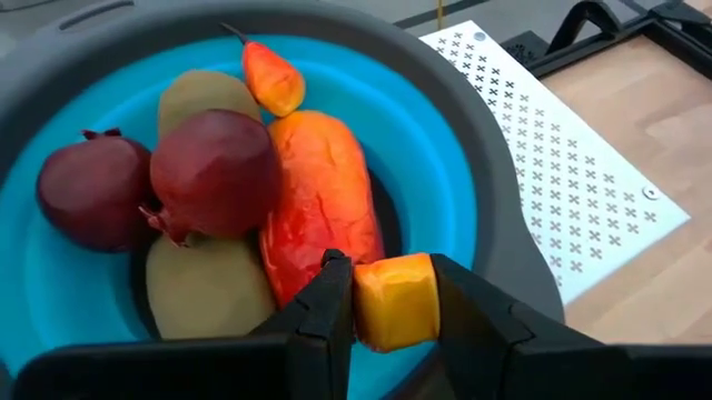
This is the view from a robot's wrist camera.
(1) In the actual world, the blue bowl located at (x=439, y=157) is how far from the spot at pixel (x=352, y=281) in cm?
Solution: 9.2 cm
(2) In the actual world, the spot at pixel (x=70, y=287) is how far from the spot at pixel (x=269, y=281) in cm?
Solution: 7.1 cm
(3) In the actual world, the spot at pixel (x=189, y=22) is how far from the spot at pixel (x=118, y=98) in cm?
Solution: 5.0 cm
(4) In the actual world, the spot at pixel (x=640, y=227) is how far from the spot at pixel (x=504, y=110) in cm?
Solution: 11.2 cm
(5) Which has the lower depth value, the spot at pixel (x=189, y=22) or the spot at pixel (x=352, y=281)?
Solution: The spot at pixel (x=352, y=281)
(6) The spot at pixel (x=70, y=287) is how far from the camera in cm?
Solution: 13.0 cm
